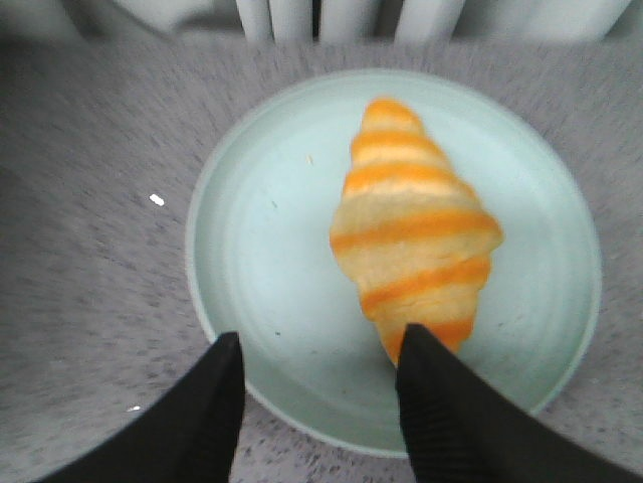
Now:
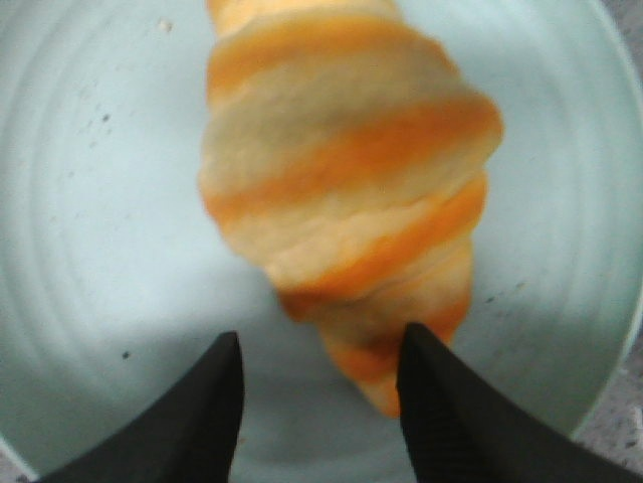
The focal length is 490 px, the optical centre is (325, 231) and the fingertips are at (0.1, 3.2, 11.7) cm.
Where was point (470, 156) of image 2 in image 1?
[478, 240]
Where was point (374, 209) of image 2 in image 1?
[422, 255]
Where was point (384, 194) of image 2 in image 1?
[428, 248]
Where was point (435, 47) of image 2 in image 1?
[469, 188]
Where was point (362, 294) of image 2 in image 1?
[409, 299]
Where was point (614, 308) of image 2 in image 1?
[566, 347]
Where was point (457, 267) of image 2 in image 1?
[468, 300]
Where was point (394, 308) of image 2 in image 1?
[425, 313]
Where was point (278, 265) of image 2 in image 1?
[366, 275]
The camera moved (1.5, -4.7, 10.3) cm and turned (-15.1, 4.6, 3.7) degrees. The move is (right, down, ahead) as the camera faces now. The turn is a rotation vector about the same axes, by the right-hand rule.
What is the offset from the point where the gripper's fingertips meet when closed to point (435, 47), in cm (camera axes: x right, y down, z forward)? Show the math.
Match in image 1: (469, 188)
Lens distortion: small
With the camera's turn undone = (469, 188) rotated by (15.1, -4.6, -3.7) degrees = (427, 45)
Disparity in x = 427 - 435 = -8 px, too small to triangulate
Depth by eye ≈ 14.0 cm
Right of the camera = (x - centre x) × depth / focal length = (435 - 325) × 14.0 / 490 = 3.1 cm
Down from the camera = (y - centre y) × depth / focal length = (47 - 231) × 14.0 / 490 = -5.3 cm
Offset = (right, down, depth) - fingertips = (3.1, -5.3, 14.0) - (0.1, 3.2, 11.7) = (3.0, -8.5, 2.3) cm
Would closing now pinch that exact spot? no
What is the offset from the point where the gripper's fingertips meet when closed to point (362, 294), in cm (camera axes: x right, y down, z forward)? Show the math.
Match in image 1: (409, 299)
Lens distortion: small
With the camera's turn undone = (409, 299) rotated by (15.1, -4.6, -3.7) degrees = (369, 165)
Disparity in y = 165 - 294 = -129 px
Pixels from centre = 165 - 231 = -66 px
Depth = (focal length × move down - pixels from centre × move ahead) / disparity = (490 × (-4.7) - (-66) × 10.3) / (-129) = (-2303 - (-679.8)) / (-129) = -1623.2 / (-129) = 12.6 cm
Right of the camera = (x - centre x) × depth / focal length = (362 - 325) × 12.6 / 490 = 1.0 cm
Down from the camera = (y - centre y) × depth / focal length = (294 - 231) × 12.6 / 490 = 1.6 cm
Offset = (right, down, depth) - fingertips = (1.0, 1.6, 12.6) - (0.1, 3.2, 11.7) = (0.9, -1.6, 0.9) cm
Would closing now pinch that exact spot? maybe
